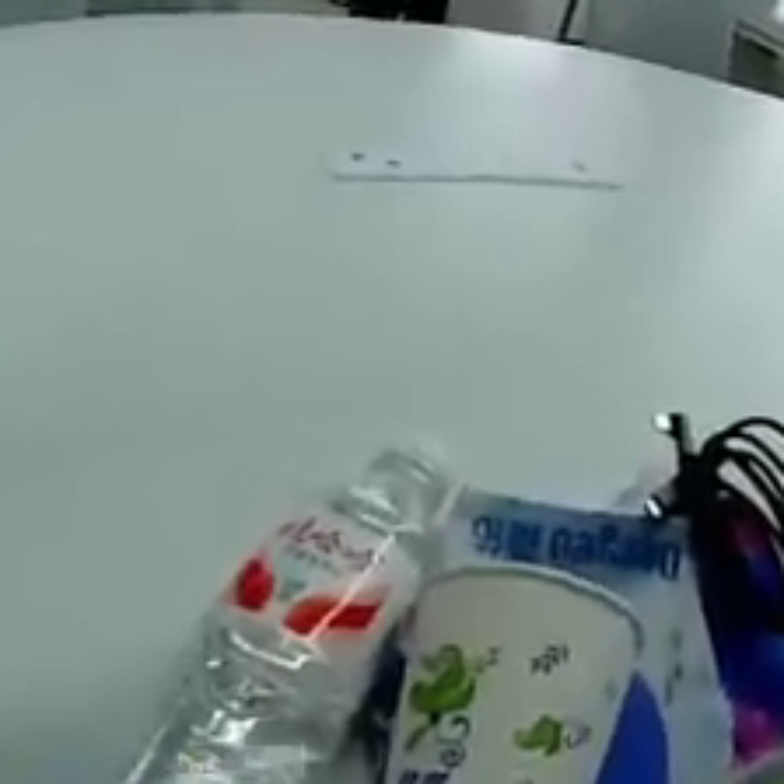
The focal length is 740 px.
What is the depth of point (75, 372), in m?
0.323
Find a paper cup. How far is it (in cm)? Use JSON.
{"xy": [519, 652], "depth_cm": 19.0}
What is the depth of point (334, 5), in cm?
276.8
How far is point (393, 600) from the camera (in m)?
0.222
